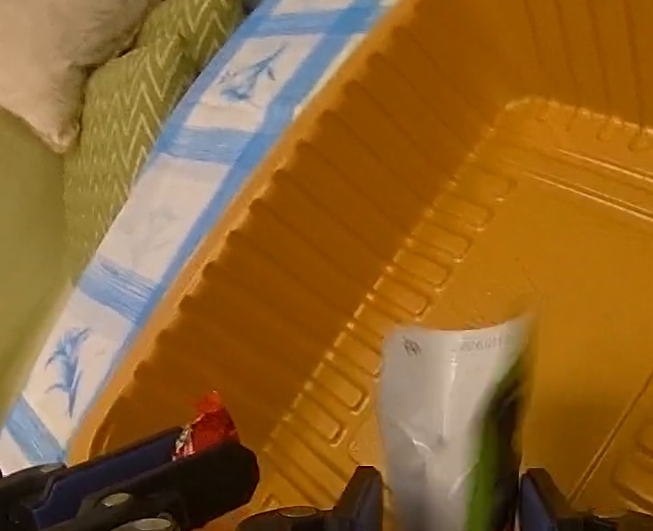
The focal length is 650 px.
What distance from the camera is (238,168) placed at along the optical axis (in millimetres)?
396

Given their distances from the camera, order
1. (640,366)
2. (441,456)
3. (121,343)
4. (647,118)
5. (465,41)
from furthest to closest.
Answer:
1. (121,343)
2. (465,41)
3. (647,118)
4. (640,366)
5. (441,456)

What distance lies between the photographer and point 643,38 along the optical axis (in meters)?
0.209

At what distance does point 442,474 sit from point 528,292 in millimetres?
118

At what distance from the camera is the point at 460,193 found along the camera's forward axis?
27.7 centimetres

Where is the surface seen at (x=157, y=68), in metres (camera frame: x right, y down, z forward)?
(-0.230, -0.259, 0.839)

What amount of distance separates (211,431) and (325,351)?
95 mm

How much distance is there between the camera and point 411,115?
10.59 inches

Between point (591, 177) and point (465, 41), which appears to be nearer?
point (591, 177)

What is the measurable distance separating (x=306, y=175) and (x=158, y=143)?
0.844ft

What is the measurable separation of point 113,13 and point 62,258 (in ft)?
1.437

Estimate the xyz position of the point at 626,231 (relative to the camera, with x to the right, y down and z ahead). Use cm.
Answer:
(10.7, -1.4, 22.2)

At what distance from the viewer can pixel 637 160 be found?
0.764 feet

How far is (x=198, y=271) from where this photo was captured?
24.8cm

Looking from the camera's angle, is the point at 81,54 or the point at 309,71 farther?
the point at 81,54

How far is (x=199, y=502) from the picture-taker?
0.169m

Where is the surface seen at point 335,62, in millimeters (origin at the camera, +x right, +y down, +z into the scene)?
(2, -125, 399)

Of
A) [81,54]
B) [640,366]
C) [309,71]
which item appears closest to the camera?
[640,366]

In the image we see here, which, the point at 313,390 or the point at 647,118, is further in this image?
the point at 313,390

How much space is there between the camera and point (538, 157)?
263mm

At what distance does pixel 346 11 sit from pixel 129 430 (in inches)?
12.27

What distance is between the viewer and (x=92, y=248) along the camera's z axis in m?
0.998

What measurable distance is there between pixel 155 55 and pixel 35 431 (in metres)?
0.599
